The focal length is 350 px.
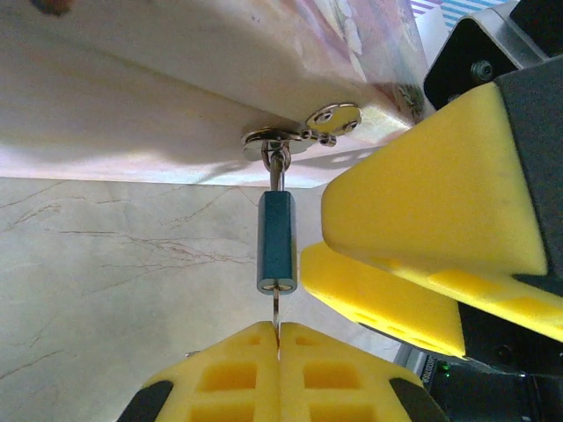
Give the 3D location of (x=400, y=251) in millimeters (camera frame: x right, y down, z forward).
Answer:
(23, 7, 63)

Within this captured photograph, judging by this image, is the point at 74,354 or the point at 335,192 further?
the point at 74,354

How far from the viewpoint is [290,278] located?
0.09m

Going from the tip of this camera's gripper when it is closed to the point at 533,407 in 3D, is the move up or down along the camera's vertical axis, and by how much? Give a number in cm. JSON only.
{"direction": "down", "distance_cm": 10.8}

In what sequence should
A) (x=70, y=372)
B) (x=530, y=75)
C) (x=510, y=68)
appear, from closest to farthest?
(x=530, y=75)
(x=70, y=372)
(x=510, y=68)

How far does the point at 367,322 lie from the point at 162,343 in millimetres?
73

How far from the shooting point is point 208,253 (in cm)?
14.6

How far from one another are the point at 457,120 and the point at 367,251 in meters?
0.03

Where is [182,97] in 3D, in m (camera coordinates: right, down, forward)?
(-0.019, -0.023, 0.069)

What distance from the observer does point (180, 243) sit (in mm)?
137

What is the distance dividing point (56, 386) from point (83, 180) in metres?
0.06

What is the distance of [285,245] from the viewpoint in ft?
0.29

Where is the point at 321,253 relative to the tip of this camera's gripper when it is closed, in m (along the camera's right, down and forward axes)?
(0.015, -0.020, 0.032)

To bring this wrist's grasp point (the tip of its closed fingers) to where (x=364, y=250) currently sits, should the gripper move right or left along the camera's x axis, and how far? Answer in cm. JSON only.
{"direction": "right", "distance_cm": 1.7}

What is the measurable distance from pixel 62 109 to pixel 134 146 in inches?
0.99

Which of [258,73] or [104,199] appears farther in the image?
[104,199]

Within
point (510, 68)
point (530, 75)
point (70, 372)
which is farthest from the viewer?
point (510, 68)

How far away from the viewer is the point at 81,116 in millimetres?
69

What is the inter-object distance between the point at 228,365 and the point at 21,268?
6.6cm

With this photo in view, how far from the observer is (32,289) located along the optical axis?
9.4 cm

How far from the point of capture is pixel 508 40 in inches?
4.70

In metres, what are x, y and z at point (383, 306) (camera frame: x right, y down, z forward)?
(0.036, 0.032, 0.117)

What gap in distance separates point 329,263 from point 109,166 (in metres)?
0.08

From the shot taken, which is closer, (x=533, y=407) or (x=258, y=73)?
(x=258, y=73)

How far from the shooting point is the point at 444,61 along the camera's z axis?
0.14 metres

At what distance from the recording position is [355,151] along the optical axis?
0.14 metres

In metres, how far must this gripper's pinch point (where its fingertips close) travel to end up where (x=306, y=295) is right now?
0.10
